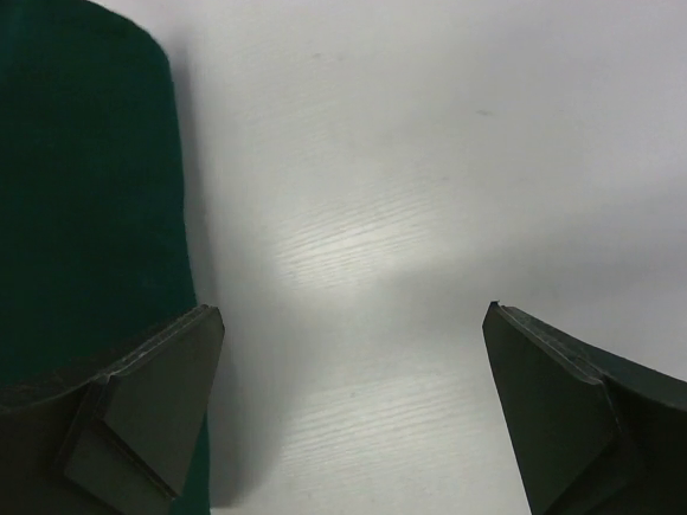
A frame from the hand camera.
Checking: how far is the cloth at [71, 181] from my camera right now? (in centimetres)
Answer:
25.6 cm.
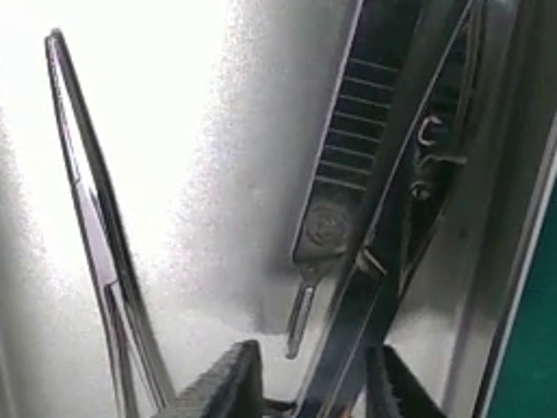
Checking: how far is pixel [495, 94] from my camera right now? (in centimetres)
Answer:
12.7 cm.
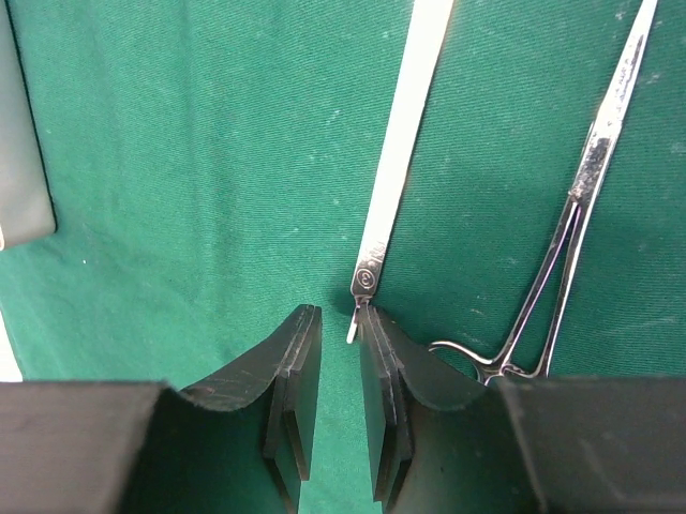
Checking: how far is pixel [256, 403] from my camera right now? (in centimetres)
Answer:
6.1 cm.
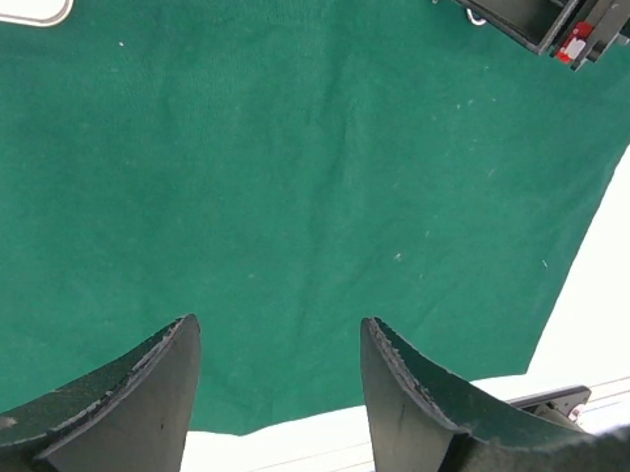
Checking: how far is pixel [463, 375] from my camera right now? (in centimetres)
Answer:
52.0 cm.
